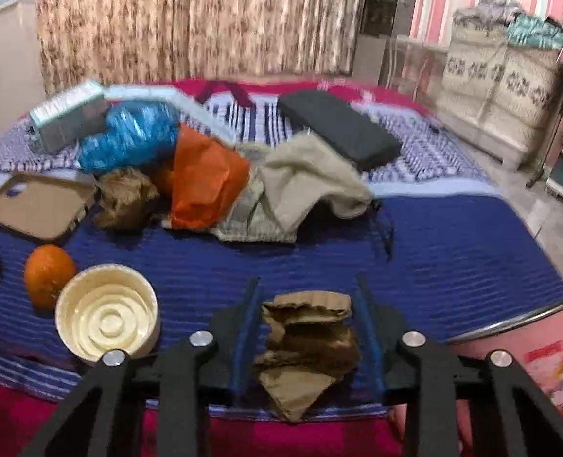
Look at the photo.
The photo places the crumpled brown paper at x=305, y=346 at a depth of 12.9 cm.
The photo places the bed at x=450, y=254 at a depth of 20.0 cm.
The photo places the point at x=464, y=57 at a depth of 143.7 cm.
